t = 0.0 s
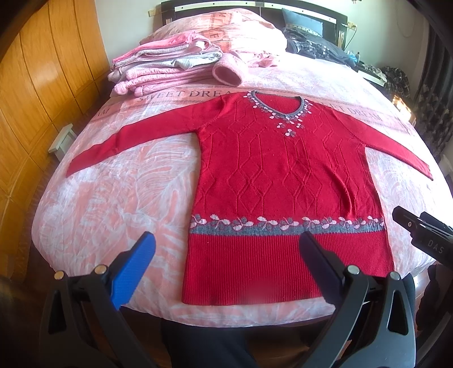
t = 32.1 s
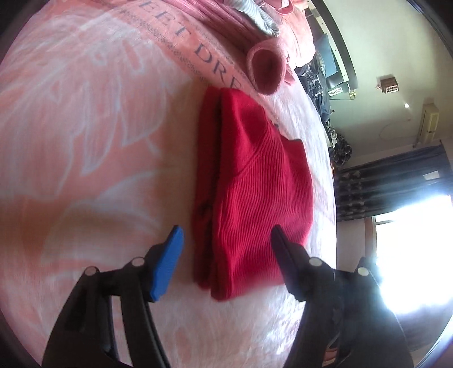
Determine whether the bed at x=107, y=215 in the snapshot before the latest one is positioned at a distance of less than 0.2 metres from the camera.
no
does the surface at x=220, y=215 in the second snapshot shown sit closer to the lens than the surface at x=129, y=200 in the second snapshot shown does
no
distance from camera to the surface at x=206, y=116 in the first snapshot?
0.449 metres
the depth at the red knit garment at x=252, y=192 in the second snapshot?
0.178 metres
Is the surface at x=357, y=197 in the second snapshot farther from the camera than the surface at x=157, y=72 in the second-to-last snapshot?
yes
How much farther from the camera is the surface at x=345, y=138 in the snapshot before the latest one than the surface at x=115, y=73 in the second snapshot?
0.284 metres
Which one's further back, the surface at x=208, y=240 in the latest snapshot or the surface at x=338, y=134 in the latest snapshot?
the surface at x=338, y=134 in the latest snapshot
